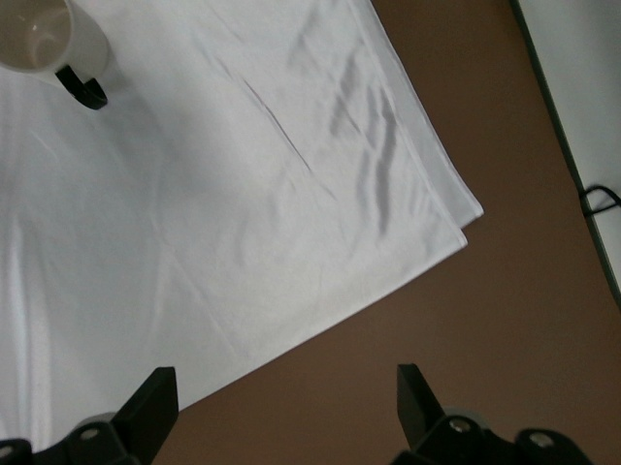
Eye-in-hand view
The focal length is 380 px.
The range from the camera to the point at (30, 391) is 474 mm.
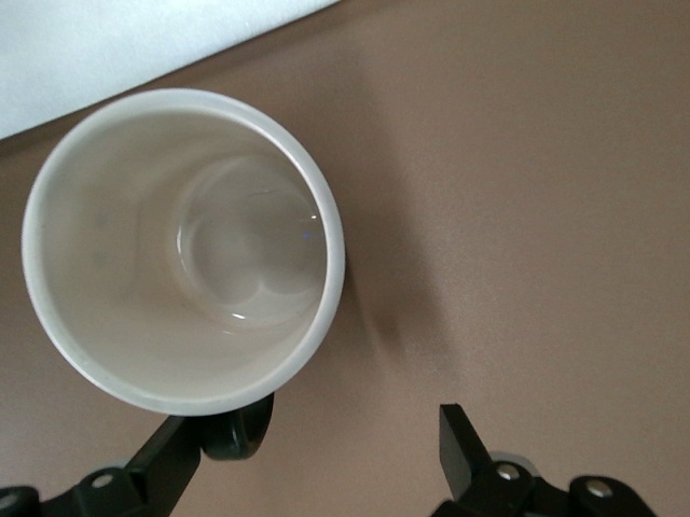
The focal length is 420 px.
The range from the camera to the point at (422, 142) is 197 mm.
